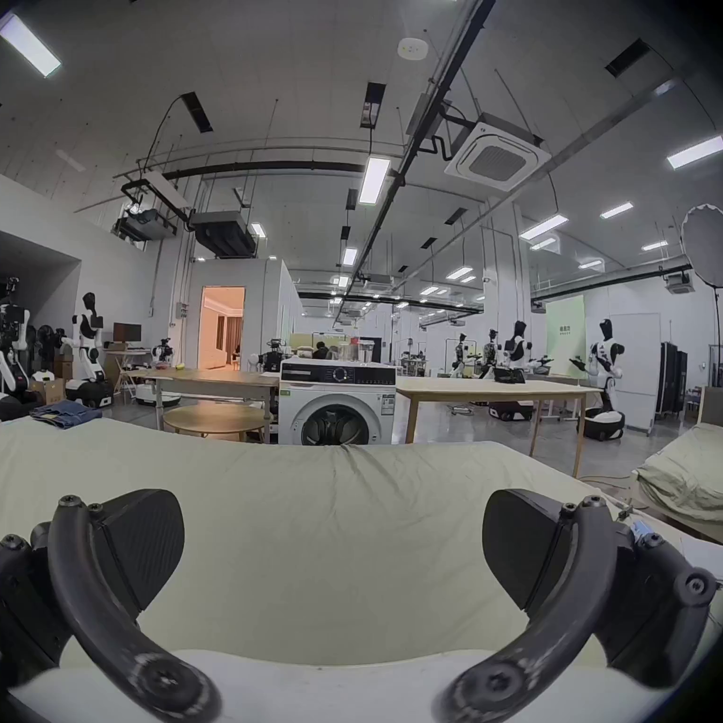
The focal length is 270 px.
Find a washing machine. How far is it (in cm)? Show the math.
Position in the image: (331, 400)
Endpoints: (279, 400), (394, 406)
Apparent span = sqrt((394 - 279)**2 + (406 - 400)**2) = 115 px
Physical span ~ 57.4 cm
Depth = focal length * physical span / apparent span = 270 * 57.4 / 115 = 134.8 cm
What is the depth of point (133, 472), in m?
0.52
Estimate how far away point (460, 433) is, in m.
3.03
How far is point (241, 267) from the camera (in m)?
6.01
